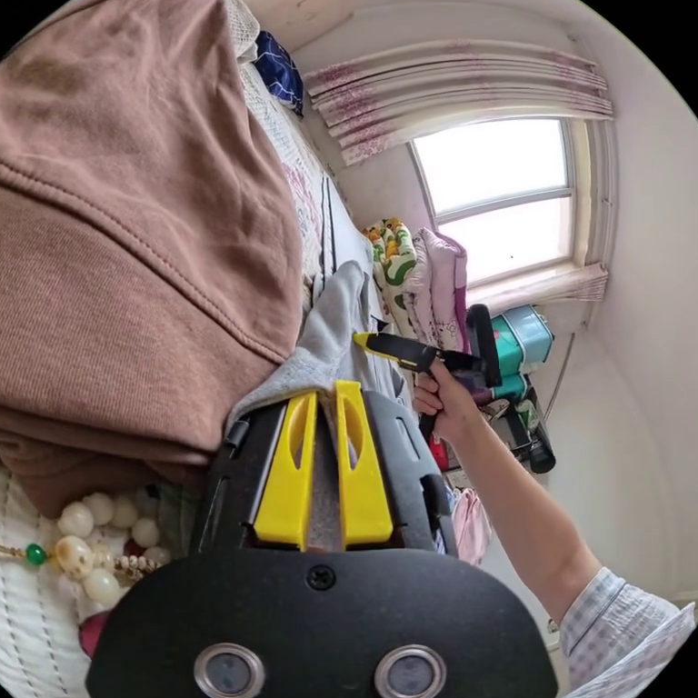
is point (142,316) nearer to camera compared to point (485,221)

Yes.

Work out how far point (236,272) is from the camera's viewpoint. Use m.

0.17

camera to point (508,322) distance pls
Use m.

2.36

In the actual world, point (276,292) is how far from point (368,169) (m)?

1.95

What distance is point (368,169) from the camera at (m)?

1.65

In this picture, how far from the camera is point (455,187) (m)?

1.98

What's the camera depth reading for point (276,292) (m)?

0.19

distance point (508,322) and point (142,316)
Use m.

2.87

